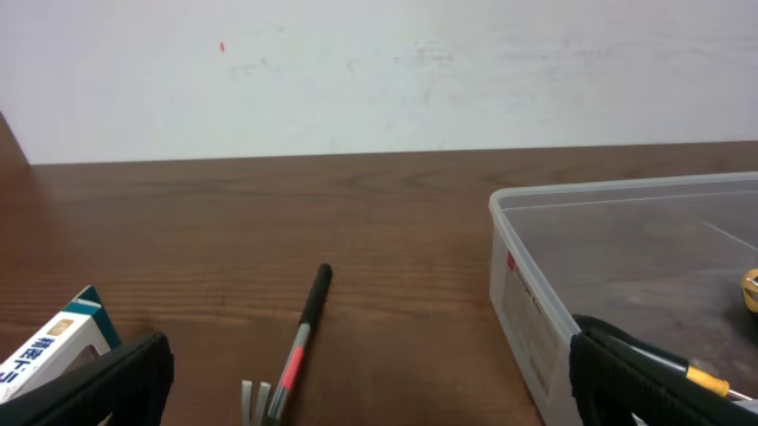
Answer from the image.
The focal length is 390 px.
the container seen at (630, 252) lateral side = Right
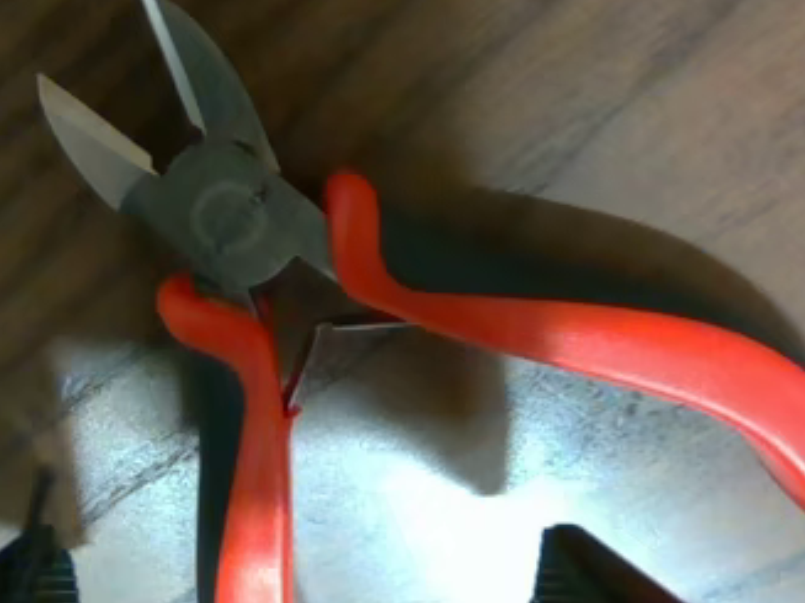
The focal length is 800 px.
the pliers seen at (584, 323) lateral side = Right
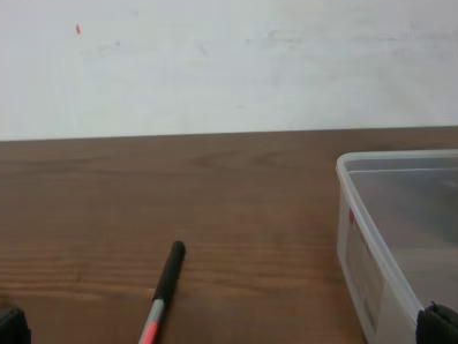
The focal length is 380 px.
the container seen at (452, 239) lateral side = Right
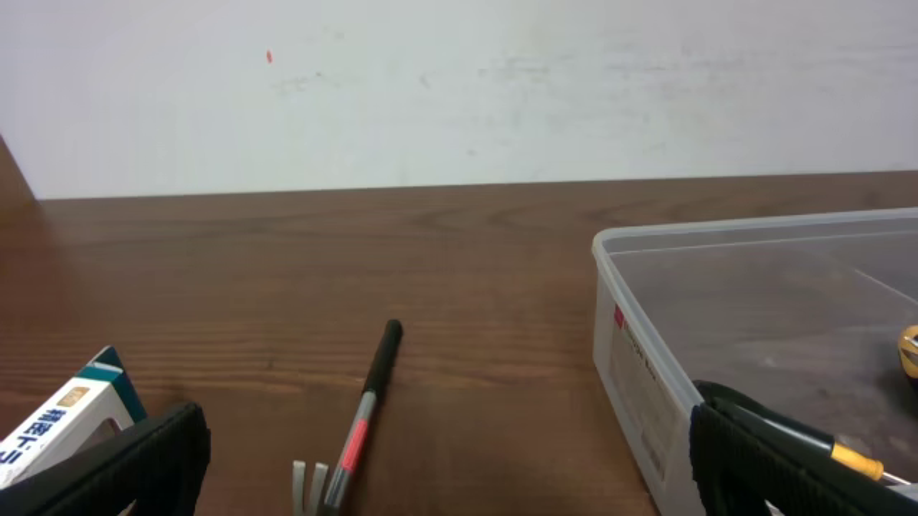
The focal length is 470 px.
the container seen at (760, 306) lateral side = Right
